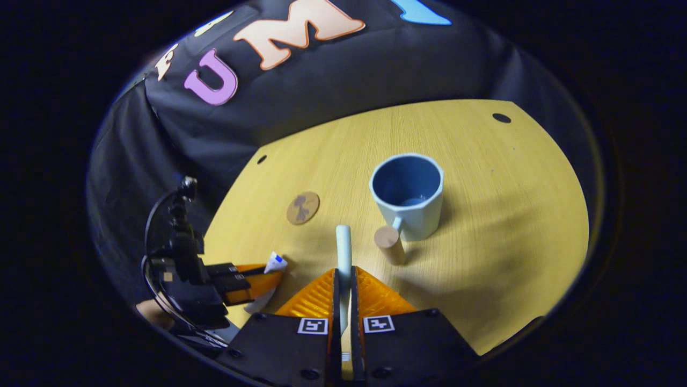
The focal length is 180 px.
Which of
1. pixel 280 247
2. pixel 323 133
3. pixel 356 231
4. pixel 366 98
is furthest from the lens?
pixel 323 133

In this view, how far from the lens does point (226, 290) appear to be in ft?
0.494

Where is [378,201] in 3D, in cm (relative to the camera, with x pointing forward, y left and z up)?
(16.3, -3.2, -0.4)

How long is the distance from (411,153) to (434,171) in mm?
35

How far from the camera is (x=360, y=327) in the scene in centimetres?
6.3

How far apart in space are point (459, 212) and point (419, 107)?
39.9 centimetres

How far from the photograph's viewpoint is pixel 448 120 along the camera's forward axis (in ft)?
1.109

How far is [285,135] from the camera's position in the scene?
63.8 cm

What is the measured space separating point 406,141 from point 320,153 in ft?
0.773

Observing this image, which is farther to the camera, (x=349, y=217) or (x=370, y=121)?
(x=370, y=121)

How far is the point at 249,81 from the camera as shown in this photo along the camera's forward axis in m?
0.395

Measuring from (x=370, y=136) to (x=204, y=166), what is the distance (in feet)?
2.465

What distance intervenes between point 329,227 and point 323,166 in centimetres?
19.2

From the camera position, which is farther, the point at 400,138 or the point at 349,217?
the point at 400,138

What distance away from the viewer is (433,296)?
0.519 ft

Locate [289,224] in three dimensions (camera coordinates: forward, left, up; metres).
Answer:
(0.341, 0.115, -0.063)

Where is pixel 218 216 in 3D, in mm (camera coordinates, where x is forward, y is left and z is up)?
(575, 525, -86)

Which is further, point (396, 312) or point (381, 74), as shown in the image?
point (381, 74)

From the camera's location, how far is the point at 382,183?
0.646 ft

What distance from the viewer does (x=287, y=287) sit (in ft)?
0.818

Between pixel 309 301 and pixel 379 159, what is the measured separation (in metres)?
0.323

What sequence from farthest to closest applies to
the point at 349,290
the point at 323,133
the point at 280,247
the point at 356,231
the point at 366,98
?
1. the point at 323,133
2. the point at 366,98
3. the point at 280,247
4. the point at 356,231
5. the point at 349,290

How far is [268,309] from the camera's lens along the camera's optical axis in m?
0.230
